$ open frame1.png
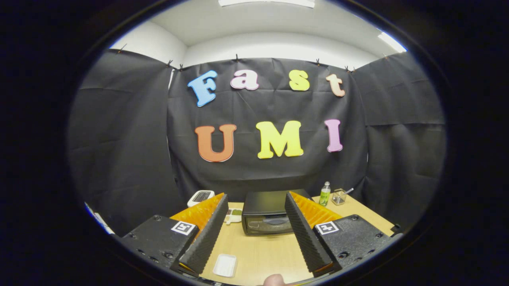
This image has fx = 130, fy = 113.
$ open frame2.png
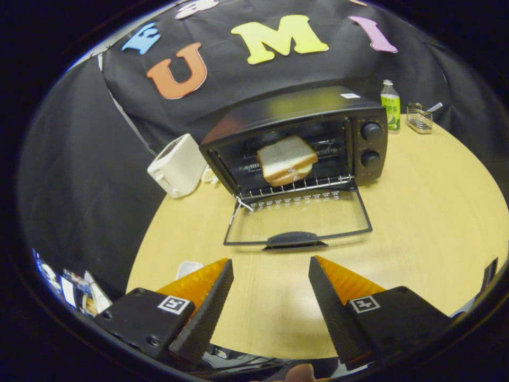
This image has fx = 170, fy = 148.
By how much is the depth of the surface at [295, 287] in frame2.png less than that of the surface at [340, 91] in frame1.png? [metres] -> 0.772 m
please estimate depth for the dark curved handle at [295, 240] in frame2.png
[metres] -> 0.262 m
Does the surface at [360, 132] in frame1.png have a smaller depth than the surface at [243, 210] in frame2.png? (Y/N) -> N
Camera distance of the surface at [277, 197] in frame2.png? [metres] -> 0.366 m
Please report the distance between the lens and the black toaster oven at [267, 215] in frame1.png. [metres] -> 0.431 m
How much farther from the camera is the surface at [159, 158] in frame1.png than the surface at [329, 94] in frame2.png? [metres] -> 0.466 m
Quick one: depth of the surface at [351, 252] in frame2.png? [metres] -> 0.235 m
